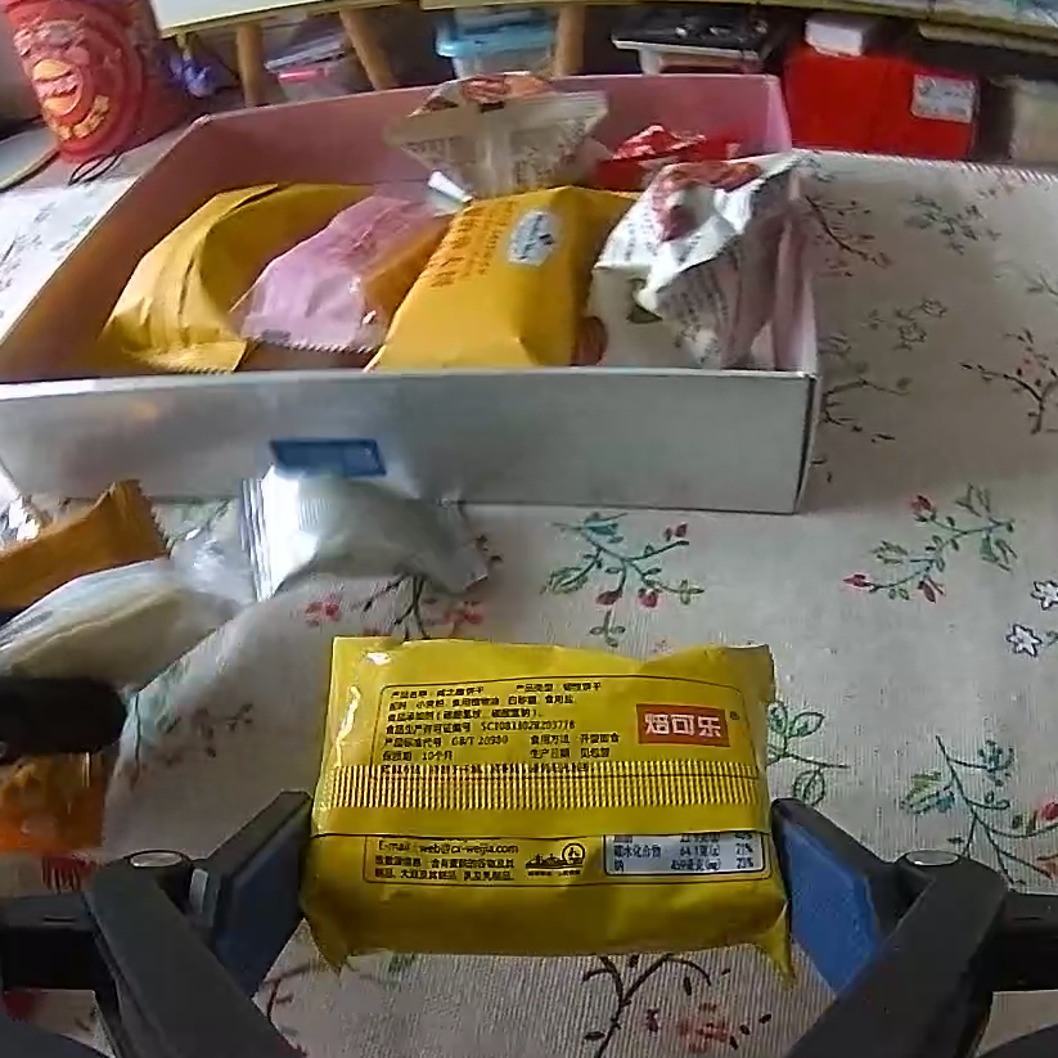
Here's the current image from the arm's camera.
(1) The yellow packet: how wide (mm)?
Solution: Approximately 46mm
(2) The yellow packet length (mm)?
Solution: Approximately 65mm
